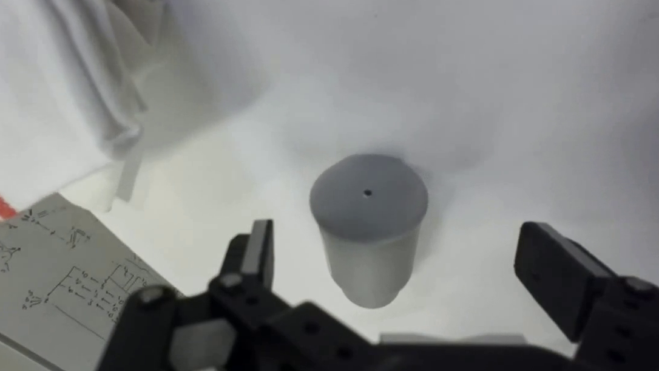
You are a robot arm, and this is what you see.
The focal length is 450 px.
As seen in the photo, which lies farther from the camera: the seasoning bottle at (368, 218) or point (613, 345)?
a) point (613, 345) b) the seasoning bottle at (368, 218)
b) the seasoning bottle at (368, 218)
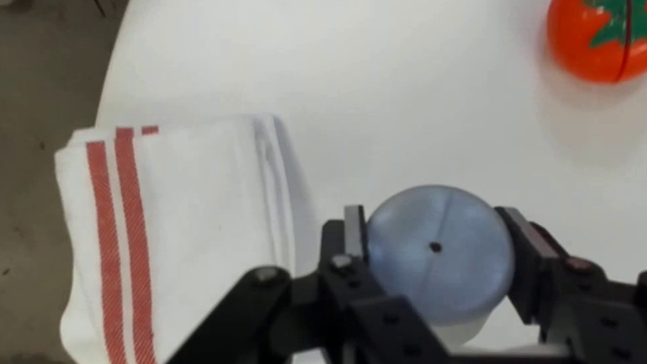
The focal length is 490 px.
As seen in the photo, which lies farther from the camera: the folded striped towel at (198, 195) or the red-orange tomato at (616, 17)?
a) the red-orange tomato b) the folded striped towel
b) the folded striped towel
